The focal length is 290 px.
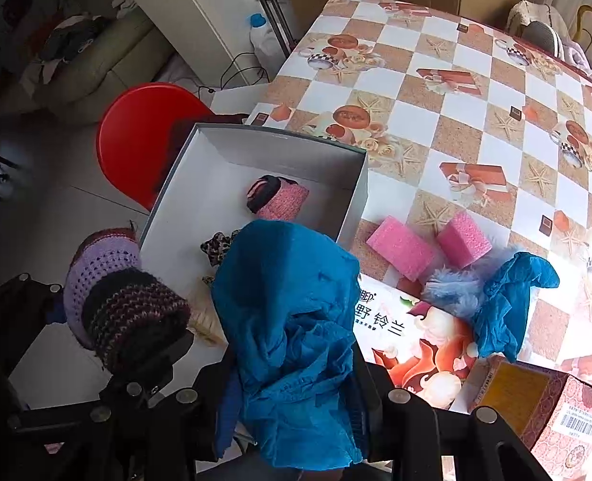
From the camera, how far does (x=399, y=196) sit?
1.118 ft

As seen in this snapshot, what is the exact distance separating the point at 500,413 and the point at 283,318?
0.850 ft

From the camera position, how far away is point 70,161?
145.3 cm

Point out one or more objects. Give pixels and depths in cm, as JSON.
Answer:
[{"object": "blue cloth", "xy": [291, 344], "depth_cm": 8.9}, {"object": "pink sponges", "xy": [401, 249], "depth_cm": 30.6}]

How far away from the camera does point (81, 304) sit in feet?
0.39

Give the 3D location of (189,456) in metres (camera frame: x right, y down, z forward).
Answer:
(-0.026, 0.051, 0.053)

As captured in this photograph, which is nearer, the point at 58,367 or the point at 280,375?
the point at 280,375

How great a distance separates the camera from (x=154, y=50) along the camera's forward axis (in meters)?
1.09

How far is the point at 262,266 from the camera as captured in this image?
0.298ft

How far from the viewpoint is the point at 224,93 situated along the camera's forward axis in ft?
3.08

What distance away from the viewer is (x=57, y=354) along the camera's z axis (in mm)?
1138

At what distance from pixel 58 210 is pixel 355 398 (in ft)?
6.48

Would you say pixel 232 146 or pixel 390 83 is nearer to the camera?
pixel 232 146

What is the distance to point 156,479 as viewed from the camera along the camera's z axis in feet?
0.13

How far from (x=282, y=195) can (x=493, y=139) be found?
0.30 meters

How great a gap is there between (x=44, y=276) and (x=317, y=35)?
1862 millimetres

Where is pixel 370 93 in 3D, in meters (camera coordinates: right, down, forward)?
(0.109, -0.218, 0.386)

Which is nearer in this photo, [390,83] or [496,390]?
[496,390]
